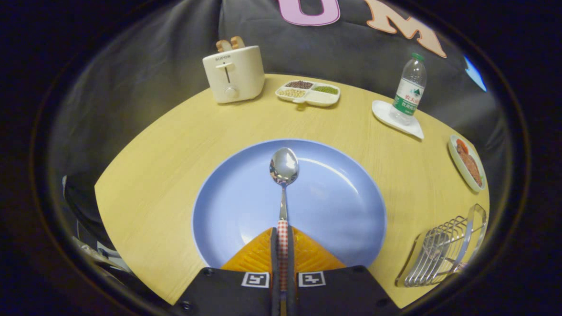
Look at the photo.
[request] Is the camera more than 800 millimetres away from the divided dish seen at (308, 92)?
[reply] no
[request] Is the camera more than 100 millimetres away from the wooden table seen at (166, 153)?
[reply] yes
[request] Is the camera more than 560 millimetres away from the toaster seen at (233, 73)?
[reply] no
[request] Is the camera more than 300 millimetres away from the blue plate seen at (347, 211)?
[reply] no
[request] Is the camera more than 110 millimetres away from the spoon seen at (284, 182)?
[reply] yes
